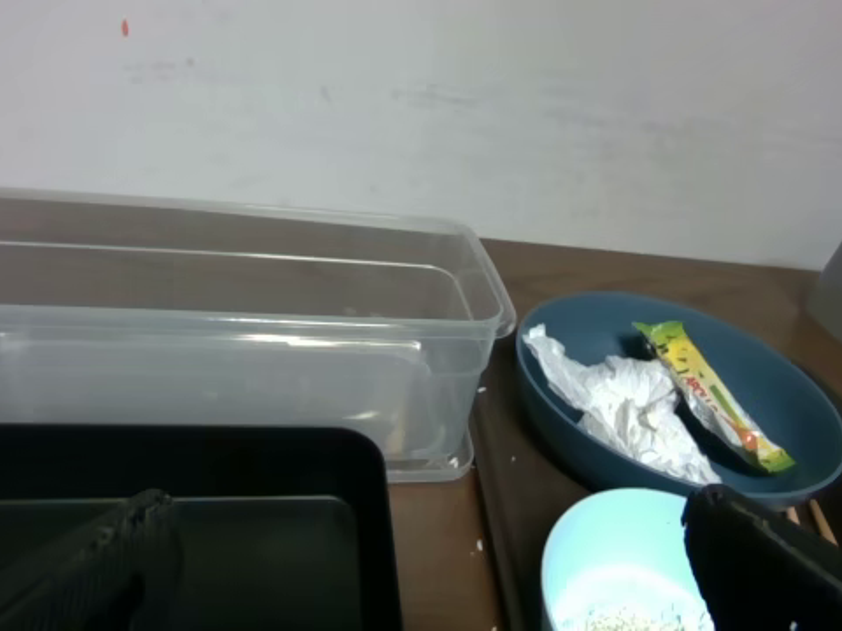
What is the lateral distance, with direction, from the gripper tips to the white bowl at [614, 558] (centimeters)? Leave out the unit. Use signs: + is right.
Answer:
+8.7
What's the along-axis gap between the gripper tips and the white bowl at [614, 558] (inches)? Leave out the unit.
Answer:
4.7
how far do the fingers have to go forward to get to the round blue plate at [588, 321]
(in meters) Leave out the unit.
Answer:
0.317
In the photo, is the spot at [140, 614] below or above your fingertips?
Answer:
below
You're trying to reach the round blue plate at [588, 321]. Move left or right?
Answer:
right
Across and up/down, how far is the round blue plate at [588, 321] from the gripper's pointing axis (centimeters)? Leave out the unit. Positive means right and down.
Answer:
[+12.0, +12.2]
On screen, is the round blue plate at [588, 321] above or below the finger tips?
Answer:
above
